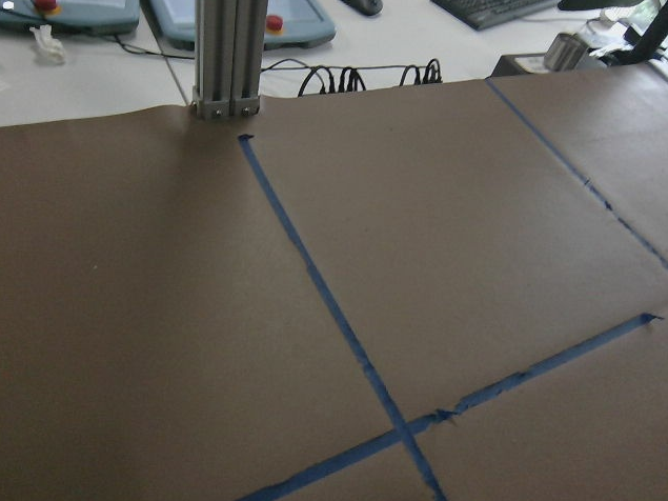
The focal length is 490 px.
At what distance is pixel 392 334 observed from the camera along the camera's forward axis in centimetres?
41.9

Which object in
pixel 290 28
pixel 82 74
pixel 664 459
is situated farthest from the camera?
pixel 290 28

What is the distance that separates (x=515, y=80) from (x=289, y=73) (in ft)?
1.164

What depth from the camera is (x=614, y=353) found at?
0.461m

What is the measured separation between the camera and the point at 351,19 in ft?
3.168

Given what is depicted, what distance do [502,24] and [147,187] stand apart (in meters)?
0.975

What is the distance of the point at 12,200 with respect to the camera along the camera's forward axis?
0.415 meters

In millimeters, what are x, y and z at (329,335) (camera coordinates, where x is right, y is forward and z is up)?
(-3, 404, -70)

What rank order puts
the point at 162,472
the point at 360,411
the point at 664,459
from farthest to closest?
the point at 664,459 → the point at 360,411 → the point at 162,472

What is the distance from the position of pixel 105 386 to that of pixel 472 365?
288 millimetres

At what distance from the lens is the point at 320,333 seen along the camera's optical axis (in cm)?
40.3

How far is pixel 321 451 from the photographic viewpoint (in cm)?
34.6

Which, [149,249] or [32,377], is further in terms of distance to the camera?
[149,249]

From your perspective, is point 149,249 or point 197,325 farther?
point 149,249

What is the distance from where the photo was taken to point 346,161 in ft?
1.783

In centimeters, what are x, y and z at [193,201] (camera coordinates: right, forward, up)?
(-13.2, 45.8, 4.6)

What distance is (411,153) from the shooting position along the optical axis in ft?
1.896

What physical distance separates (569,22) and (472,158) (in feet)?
2.853

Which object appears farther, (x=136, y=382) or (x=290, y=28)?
(x=290, y=28)

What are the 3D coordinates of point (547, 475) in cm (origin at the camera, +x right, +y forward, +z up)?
(16.3, 37.1, -17.1)

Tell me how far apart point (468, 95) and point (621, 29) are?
86.8 centimetres

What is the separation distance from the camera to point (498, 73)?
0.880m

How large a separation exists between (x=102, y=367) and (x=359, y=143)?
0.358 m
